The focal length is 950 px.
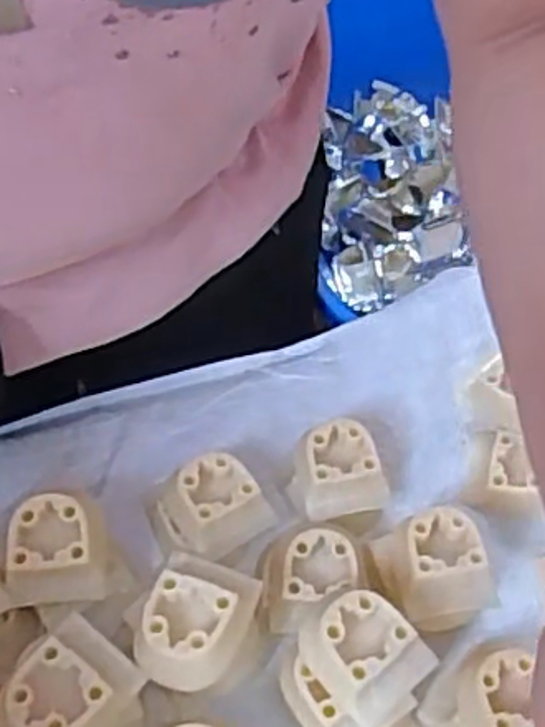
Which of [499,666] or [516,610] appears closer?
[499,666]

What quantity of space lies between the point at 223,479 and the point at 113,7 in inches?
9.01

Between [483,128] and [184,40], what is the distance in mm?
105

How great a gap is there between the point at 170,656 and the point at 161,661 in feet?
0.038

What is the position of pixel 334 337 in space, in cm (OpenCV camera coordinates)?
(3.2, -1.3, 48.5)

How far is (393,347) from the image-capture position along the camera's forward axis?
47.5 cm

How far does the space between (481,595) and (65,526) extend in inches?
6.63

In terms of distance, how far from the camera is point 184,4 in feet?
0.825

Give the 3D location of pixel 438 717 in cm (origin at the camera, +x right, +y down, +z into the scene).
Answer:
(6.7, 14.2, 38.1)

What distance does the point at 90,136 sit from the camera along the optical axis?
0.298 metres

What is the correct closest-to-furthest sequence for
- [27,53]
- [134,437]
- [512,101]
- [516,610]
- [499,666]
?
1. [27,53]
2. [512,101]
3. [499,666]
4. [516,610]
5. [134,437]

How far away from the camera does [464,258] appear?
0.618 m

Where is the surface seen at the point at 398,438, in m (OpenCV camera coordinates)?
(0.061, 0.036, 0.451)

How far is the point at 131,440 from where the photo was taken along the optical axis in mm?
458

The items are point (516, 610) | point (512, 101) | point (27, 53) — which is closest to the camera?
point (27, 53)

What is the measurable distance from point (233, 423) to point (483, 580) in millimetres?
143

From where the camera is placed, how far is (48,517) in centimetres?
38.8

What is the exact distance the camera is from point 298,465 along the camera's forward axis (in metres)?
0.428

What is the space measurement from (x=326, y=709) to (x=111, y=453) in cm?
16.6

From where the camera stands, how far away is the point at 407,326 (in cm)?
48.1

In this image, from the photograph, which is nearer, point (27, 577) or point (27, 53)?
point (27, 53)

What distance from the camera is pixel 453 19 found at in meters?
0.320

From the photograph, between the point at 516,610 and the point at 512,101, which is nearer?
the point at 512,101
